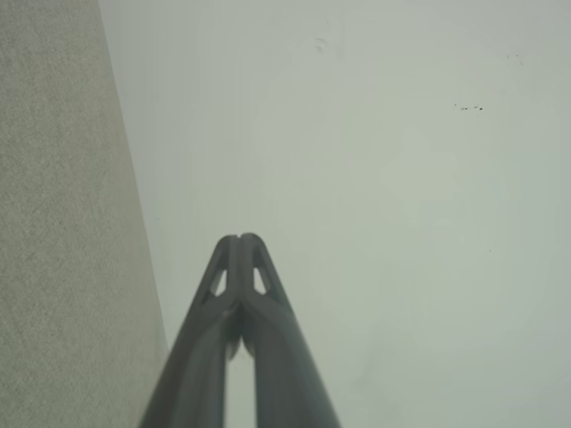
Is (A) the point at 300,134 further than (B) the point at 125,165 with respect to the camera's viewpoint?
Yes

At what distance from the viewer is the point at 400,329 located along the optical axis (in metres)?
0.920

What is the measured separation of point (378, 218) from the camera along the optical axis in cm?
73.9

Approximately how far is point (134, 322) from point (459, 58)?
1.953 feet

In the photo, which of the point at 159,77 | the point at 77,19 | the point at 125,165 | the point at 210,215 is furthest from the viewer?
the point at 210,215

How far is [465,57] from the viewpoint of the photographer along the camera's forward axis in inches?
23.22

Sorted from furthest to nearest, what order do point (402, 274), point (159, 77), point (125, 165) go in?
point (402, 274), point (159, 77), point (125, 165)

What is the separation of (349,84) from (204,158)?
0.884 ft

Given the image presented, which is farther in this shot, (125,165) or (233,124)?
(233,124)

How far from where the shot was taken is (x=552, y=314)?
889 mm

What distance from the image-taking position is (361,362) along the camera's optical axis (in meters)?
0.985

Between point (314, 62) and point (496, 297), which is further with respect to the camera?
point (496, 297)

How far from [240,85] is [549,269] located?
774 mm

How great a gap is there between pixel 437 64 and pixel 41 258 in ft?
1.957

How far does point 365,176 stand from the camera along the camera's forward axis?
68.8cm

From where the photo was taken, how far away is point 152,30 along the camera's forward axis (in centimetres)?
52.9

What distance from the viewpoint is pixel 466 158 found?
2.245ft

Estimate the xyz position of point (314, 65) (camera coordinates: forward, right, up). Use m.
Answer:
(0.577, 0.044, 0.229)

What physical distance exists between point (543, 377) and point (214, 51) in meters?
1.074

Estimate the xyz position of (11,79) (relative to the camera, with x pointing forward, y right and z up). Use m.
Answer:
(0.194, -0.154, 0.076)

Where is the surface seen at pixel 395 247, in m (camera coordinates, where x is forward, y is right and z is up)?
(0.782, 0.225, -0.070)

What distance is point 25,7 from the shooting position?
208mm

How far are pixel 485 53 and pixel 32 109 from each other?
2.036 ft
